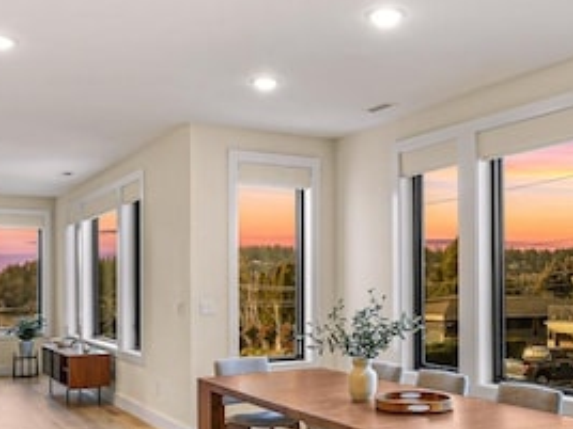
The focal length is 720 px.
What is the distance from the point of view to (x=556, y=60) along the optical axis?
407cm

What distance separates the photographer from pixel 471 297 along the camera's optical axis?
4.73 meters

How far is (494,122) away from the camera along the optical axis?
4.60 m

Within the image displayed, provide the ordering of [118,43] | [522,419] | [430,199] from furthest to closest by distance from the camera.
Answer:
[430,199]
[118,43]
[522,419]

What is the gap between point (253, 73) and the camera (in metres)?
4.54

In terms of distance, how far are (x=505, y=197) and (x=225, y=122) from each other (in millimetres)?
2329

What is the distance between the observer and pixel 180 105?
5419 mm

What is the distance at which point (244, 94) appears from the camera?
5.04 metres

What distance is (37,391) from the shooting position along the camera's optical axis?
8.88 metres

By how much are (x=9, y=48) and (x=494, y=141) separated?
2.86 meters

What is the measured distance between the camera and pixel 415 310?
5460mm

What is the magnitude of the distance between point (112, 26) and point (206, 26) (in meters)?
0.46

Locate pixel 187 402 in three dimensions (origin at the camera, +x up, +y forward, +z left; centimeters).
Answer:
(-153, 591, 79)

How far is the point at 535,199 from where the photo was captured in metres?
4.57

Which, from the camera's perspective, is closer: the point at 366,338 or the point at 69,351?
the point at 366,338

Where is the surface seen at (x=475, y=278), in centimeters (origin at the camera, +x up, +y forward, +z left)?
(-43, 471, -127)

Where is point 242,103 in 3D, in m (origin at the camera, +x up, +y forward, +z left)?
(0.77, 5.28, 0.29)

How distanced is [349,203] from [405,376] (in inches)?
74.1

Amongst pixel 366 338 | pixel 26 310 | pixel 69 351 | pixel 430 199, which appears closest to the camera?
pixel 366 338

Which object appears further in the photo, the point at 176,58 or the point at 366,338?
the point at 176,58

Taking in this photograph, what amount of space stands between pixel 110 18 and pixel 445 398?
240 centimetres

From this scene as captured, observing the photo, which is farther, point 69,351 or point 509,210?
point 69,351

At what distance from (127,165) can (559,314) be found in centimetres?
477
